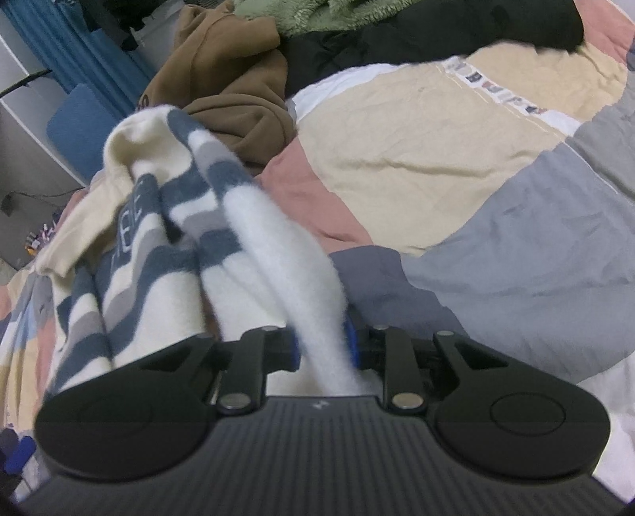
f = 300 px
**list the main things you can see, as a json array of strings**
["striped fuzzy garment", "brown garment", "black garment", "green fleecy fabric", "colour-block bedding", "curtain", "gripper"]

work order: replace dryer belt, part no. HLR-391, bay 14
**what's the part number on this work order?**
the part number is HLR-391.

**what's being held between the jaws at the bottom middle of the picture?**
a fuzzy striped garment

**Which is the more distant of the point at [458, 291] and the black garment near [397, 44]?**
black garment near [397, 44]

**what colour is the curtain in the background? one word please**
blue

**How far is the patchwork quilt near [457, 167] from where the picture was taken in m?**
0.196

